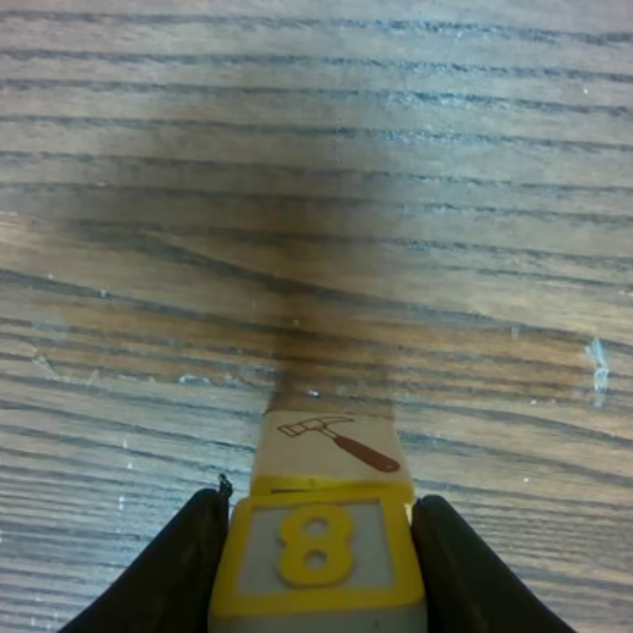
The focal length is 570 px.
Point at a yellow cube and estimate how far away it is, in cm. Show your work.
Location: (319, 563)
Endpoints: (222, 560), (415, 560)
Span in the image = 415 - 222 = 193 px
Physical span ≈ 2.7 cm
Distance = focal length · physical span / span in the image = 570 · 2.7 / 193 = 8.0 cm
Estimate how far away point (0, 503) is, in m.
0.135
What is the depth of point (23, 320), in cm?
12.6
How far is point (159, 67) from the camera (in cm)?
11.6
